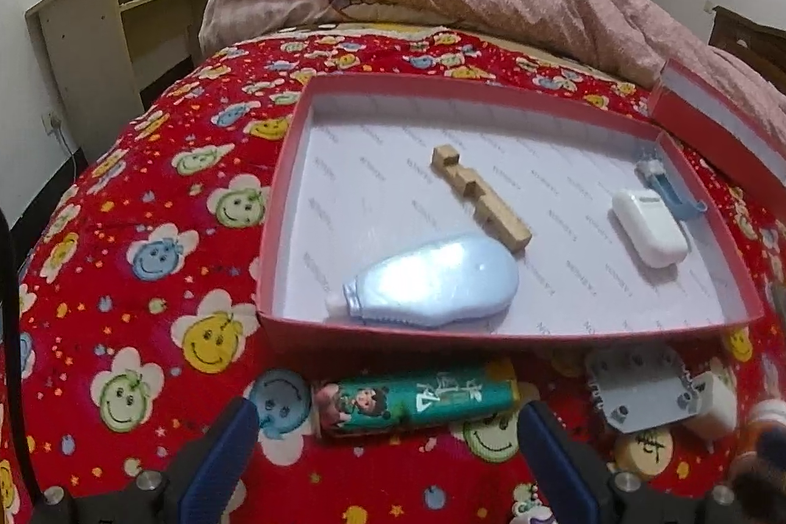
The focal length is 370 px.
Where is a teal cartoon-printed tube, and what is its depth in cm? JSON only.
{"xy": [355, 407], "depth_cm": 13.2}
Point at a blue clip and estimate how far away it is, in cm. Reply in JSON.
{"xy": [683, 208], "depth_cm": 19.2}
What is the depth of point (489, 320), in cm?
16.1
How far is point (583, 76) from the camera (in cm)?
41.2
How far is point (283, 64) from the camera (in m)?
0.343
